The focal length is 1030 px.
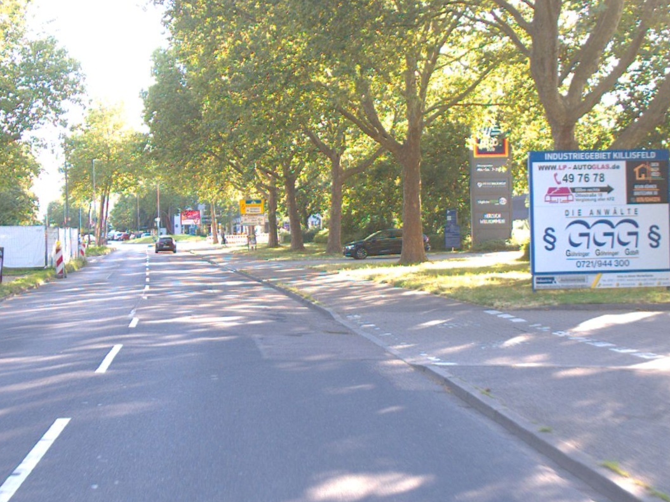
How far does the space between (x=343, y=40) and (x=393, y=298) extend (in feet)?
23.7

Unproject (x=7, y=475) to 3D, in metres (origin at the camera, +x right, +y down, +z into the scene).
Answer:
(-2.12, 1.38, 6.54)

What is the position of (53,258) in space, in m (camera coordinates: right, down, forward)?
(-12.93, 0.35, 46.42)

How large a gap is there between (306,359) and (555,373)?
3509 millimetres

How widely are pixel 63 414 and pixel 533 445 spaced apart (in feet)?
12.9

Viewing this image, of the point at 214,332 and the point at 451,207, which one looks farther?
the point at 451,207

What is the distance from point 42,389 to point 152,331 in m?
6.97

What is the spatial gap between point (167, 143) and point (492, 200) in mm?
28049

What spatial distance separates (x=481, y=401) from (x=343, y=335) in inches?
315

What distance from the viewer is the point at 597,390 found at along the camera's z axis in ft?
32.8

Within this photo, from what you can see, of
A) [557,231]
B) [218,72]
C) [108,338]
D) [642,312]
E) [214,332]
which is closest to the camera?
[108,338]

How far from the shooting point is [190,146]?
72015 mm

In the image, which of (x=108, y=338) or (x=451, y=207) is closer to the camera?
(x=108, y=338)

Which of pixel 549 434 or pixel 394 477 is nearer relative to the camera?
pixel 394 477

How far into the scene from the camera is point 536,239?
874 inches

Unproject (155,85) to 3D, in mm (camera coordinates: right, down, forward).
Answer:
(-12614, -11059, 71216)

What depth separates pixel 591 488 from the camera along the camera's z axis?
6.80m

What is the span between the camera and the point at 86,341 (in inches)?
618

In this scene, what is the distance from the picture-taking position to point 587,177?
22.3m

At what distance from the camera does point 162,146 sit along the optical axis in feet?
240

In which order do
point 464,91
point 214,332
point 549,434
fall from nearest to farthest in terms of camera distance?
point 549,434
point 214,332
point 464,91

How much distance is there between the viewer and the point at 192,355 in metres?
13.6

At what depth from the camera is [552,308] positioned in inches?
760
